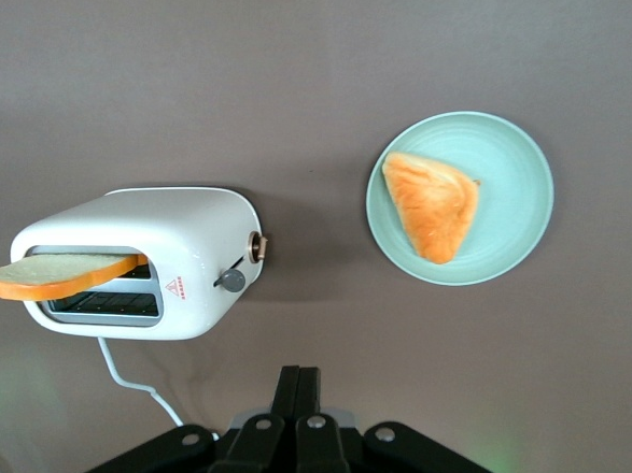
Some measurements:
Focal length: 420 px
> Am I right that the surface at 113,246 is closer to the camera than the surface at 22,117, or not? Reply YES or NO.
YES.
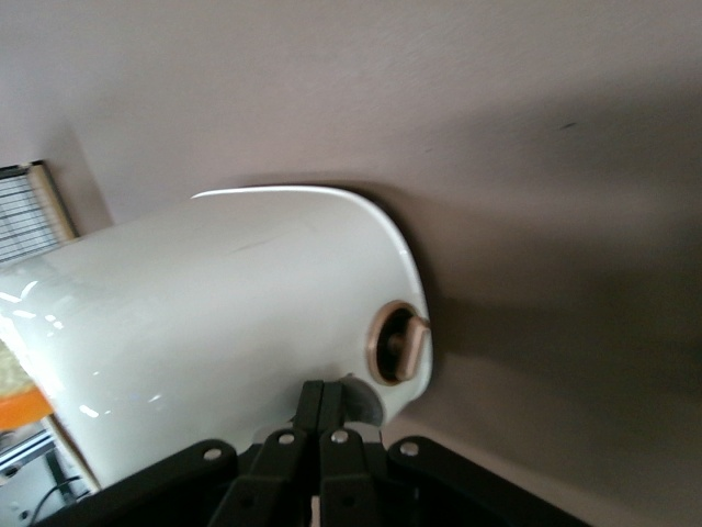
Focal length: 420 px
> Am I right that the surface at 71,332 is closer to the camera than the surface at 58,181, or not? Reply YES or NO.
YES.
